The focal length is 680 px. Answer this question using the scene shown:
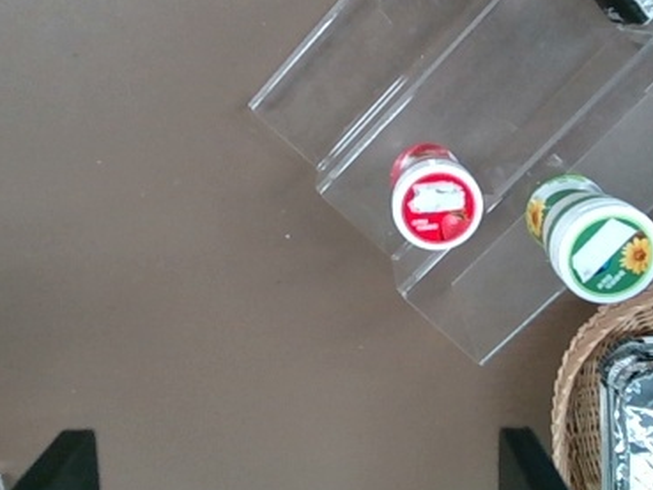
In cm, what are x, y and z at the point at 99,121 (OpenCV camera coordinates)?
(-19.3, -10.6, 58.0)

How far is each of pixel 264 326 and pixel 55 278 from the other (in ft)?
0.639

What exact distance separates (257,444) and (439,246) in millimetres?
346

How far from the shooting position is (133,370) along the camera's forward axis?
2.148ft

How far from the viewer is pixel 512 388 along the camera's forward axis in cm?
64.0

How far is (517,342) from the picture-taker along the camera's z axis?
626mm

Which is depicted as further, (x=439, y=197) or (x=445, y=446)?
(x=445, y=446)

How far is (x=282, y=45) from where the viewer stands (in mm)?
552

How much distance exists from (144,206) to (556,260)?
0.375 metres

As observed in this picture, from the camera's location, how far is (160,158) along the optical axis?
1.930 feet

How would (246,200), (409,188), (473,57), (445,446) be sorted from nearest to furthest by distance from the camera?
(409,188) < (473,57) < (246,200) < (445,446)

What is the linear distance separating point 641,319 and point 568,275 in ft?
0.899

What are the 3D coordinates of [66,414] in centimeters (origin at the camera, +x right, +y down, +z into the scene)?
(-25.0, 16.3, 67.3)

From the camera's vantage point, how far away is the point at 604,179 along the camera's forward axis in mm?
427

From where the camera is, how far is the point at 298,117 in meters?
0.571

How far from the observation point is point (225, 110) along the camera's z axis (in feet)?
1.877

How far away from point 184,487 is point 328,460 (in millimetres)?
146

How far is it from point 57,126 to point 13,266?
0.139m

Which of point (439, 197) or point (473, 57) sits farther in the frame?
point (473, 57)

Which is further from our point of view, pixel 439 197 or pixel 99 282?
pixel 99 282

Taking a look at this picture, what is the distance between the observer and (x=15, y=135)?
588 millimetres

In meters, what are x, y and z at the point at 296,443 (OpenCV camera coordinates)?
(-0.029, 0.190, 0.671)

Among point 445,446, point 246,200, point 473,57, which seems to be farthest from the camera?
point 445,446
